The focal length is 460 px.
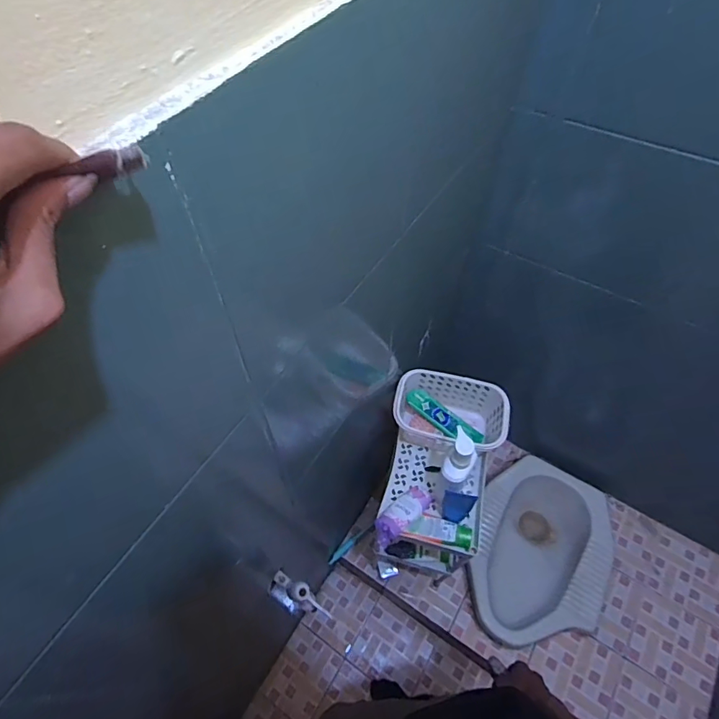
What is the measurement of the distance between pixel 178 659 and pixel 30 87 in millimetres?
1365

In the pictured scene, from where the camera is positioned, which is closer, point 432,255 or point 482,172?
point 482,172

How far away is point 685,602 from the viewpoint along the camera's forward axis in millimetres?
1382

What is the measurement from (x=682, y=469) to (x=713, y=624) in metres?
0.416

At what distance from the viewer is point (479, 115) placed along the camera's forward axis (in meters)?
0.855

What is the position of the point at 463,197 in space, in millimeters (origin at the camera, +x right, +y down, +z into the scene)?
(216, -341, 976)

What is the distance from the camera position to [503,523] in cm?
148.8

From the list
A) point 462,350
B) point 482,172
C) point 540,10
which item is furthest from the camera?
point 462,350

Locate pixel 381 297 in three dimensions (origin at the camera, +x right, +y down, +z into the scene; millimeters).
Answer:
(51, -149, 1102)

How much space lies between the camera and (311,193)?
3.369ft

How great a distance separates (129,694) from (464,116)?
1.401 m

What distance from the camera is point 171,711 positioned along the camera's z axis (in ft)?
3.672

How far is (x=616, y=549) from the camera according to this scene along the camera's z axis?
1.427m

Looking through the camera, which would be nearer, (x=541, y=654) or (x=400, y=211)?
(x=400, y=211)

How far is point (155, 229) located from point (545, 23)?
743 millimetres

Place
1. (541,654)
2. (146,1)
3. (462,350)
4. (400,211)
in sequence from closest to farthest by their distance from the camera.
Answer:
1. (146,1)
2. (400,211)
3. (541,654)
4. (462,350)

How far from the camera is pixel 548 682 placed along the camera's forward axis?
128.2cm

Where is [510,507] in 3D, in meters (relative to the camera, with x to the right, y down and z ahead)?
(0.484, 0.472, 1.536)

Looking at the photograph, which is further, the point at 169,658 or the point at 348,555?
the point at 348,555

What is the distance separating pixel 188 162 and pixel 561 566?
1.544m

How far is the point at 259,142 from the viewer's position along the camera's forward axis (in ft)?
3.196

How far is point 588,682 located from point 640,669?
5.48 inches

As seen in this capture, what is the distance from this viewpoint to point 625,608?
1344 mm
